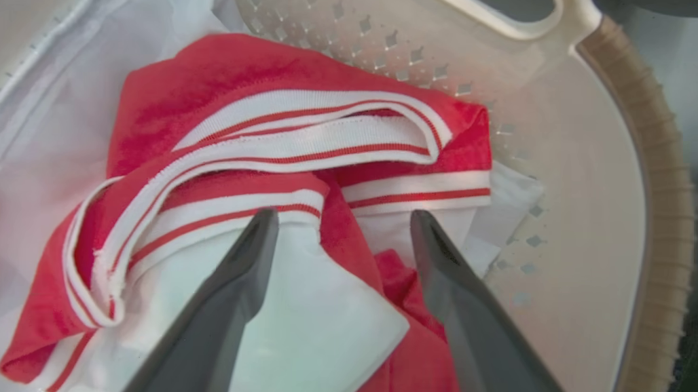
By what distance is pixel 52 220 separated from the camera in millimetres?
139

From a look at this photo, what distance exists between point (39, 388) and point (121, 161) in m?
0.110

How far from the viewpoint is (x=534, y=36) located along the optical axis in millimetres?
115

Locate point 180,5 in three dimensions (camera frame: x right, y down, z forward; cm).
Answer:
(-7.3, -8.3, 14.3)

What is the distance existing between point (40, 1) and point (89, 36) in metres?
0.020

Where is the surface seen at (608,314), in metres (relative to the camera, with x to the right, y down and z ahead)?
(0.082, 0.037, 0.101)

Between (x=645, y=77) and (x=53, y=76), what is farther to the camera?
(x=53, y=76)

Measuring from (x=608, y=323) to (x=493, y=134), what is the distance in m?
0.084

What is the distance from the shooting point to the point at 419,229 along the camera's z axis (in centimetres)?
10.5

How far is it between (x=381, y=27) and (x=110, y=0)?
110mm

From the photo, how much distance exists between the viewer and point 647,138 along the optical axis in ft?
0.331

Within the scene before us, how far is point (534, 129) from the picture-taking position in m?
0.132

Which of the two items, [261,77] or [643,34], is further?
[643,34]

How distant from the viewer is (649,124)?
10.0cm

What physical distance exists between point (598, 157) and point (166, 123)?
0.172m

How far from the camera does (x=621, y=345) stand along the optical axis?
0.094 meters

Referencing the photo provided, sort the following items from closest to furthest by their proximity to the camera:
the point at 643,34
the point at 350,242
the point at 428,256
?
the point at 428,256 → the point at 350,242 → the point at 643,34

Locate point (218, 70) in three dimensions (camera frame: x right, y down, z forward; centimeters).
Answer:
(-5.8, -5.6, 14.7)

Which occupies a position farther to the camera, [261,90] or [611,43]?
[261,90]

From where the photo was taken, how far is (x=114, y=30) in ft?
0.452

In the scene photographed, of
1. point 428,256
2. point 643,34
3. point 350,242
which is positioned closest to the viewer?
point 428,256

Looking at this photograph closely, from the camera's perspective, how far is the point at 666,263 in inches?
3.63

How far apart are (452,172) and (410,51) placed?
54mm
